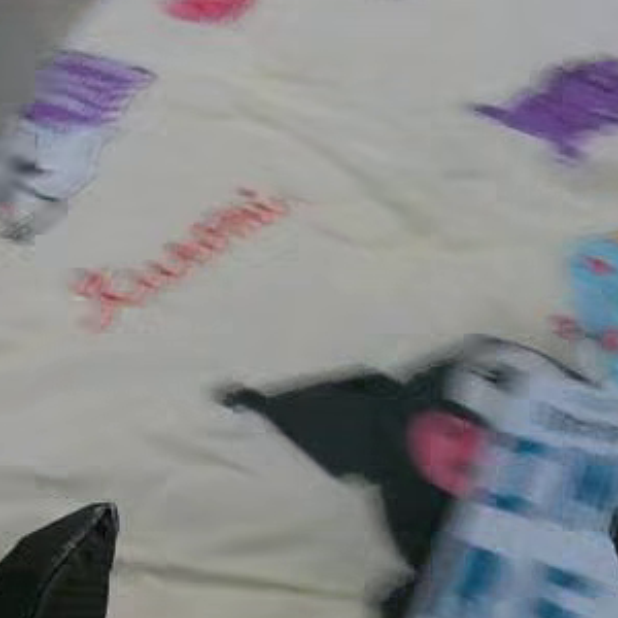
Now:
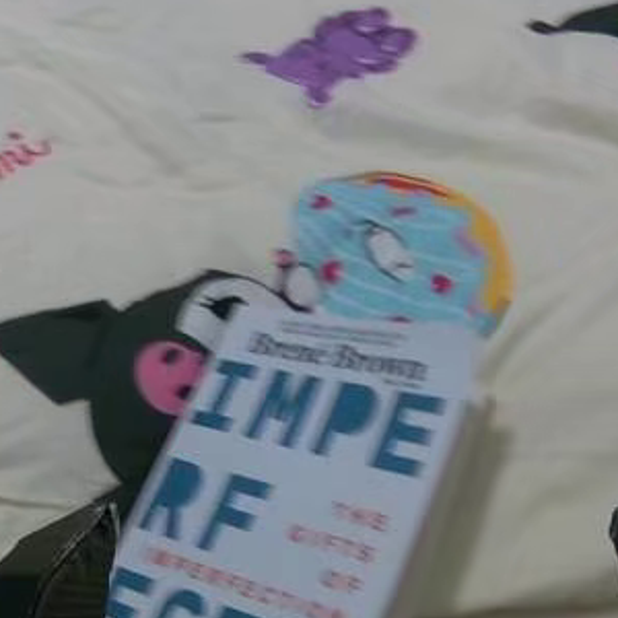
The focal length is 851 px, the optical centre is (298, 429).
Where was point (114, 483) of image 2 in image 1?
[407, 571]
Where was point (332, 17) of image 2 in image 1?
[561, 67]
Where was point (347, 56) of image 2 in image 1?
[586, 109]
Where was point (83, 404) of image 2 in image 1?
[371, 485]
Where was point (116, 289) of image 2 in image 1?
[386, 357]
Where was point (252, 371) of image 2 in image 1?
[547, 450]
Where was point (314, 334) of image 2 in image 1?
[616, 411]
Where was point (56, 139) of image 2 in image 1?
[292, 196]
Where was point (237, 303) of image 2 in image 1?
[517, 374]
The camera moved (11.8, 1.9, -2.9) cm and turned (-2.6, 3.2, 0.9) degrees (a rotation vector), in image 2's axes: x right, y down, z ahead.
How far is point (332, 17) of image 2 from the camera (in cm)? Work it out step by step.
In image 1: (561, 67)
Lens distortion: small
With the camera's turn undone = (561, 67) rotated by (2.6, -3.2, -0.9) degrees = (509, 23)
Parallax in x = 509 − 332 = 177 px
Pixels from centre = 509 − 298 = 211 px
Depth = (focal length × move right − pixels from centre × move ahead) ÷ parallax = (851 × 11.8 − 211 × (-2.9)) ÷ 177 = (10041.8 − (-611.9)) ÷ 177 = 10653.7 ÷ 177 = 60.2 cm
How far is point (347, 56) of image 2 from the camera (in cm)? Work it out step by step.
In image 1: (586, 109)
Lens distortion: small
With the camera's turn undone = (586, 109) rotated by (2.6, -3.2, -0.9) degrees = (533, 66)
Parallax in x = 533 − 347 = 186 px
Pixels from centre = 533 − 298 = 235 px
Depth = (focal length × move right − pixels from centre × move ahead) ÷ parallax = (851 × 11.8 − 235 × (-2.9)) ÷ 186 = (10041.8 − (-681.5)) ÷ 186 = 10723.3 ÷ 186 = 57.7 cm
